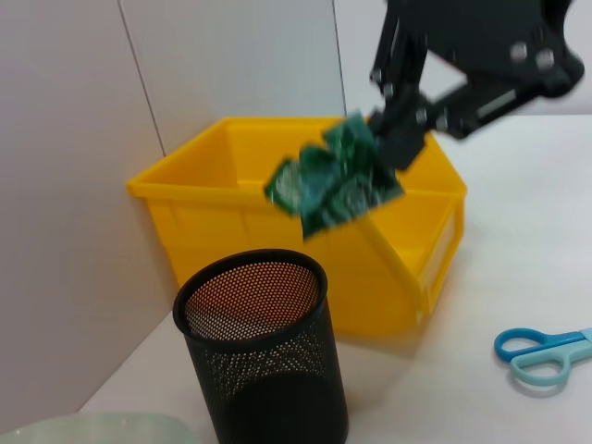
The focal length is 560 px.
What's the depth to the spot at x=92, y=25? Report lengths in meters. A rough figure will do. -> Roughly 0.37 m from the viewpoint.
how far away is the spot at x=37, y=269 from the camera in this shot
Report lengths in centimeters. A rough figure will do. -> 35 cm or so.
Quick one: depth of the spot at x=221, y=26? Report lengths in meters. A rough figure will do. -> 0.51 m.
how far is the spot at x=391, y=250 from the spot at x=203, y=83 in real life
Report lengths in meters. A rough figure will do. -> roughly 0.25 m
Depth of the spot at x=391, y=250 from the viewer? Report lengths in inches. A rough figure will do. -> Roughly 13 in from the viewpoint.
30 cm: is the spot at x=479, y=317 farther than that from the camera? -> Yes
